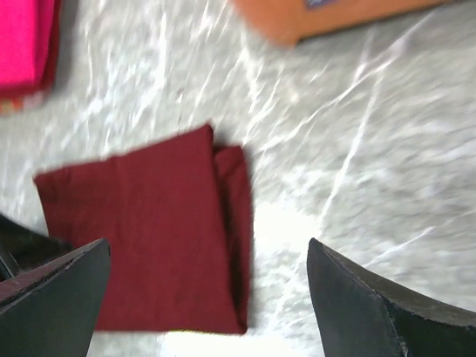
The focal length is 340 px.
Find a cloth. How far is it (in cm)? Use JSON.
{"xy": [168, 202], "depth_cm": 36.9}
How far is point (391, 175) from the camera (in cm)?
29.5
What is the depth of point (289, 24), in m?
0.311
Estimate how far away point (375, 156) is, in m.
0.303
